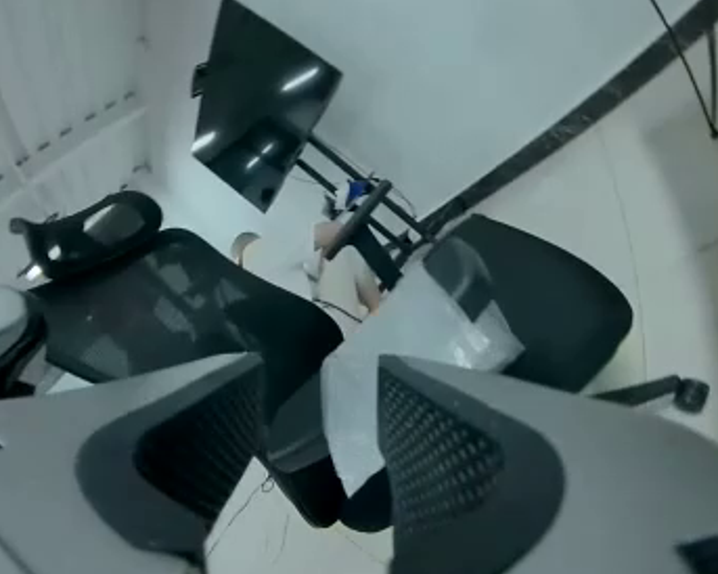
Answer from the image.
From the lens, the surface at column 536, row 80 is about 104.5 centimeters away.
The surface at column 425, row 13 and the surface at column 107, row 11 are 215.7 centimeters apart.
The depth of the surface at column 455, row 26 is 99.0 centimeters.
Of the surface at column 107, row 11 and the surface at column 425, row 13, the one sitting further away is the surface at column 107, row 11.
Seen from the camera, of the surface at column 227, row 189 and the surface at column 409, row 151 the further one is the surface at column 227, row 189.
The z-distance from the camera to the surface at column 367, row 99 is 143.0 centimeters.
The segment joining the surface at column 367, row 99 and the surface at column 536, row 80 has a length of 82.9 centimeters.
